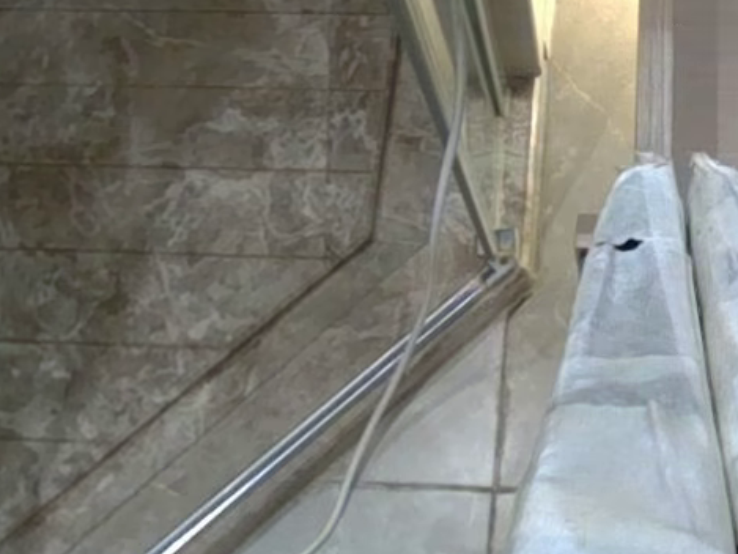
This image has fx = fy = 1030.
- Is the spot at (147, 244) nearer than 40 centimetres to the camera or not?
A) No
B) Yes
- A
- Find the real distance, not the image one, between the spot at (104, 252) and the spot at (170, 391).
A) 13.2 centimetres
B) 7.5 centimetres
- A
- What's the distance from my viewpoint to the spot at (222, 551)?
A) 37.8 centimetres
B) 18.2 centimetres
C) 8.7 centimetres
D) 78.7 centimetres
- D
- Given 49 centimetres, is the spot at (170, 391) nearer the camera than that?
A) Yes
B) No
- B
